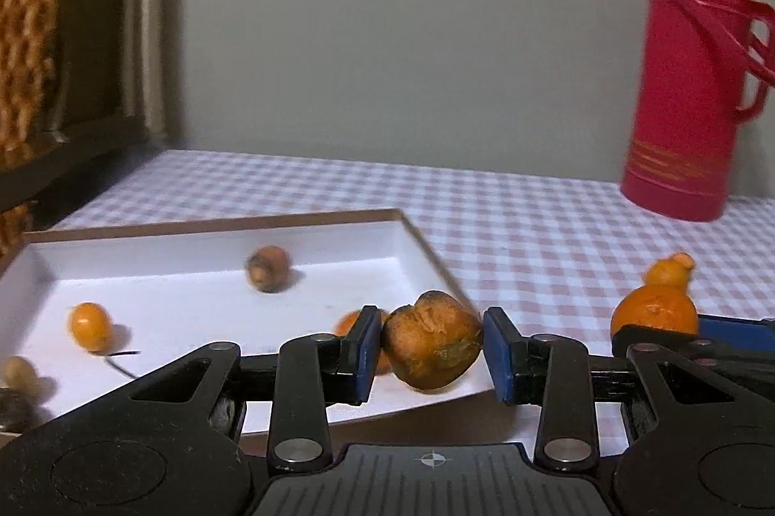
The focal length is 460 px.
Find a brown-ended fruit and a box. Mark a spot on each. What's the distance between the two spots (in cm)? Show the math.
Brown-ended fruit: pixel (268, 269), depth ≈ 31.0 cm
Box: pixel (416, 241), depth ≈ 33.8 cm
Gap in the image plane ≈ 10.6 cm
Depth gap = 33.8 - 31.0 = 2.8 cm
Straight-line distance = sqrt(gap in the image plane^2 + depth gap^2) = sqrt(10.6^2 + 2.8^2) = 11.0 cm
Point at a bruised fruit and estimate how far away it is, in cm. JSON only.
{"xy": [432, 346], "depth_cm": 13.3}
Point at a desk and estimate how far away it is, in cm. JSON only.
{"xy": [557, 238], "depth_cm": 44.7}
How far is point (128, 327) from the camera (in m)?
0.256
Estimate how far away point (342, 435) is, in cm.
16.7
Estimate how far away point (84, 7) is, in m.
0.466
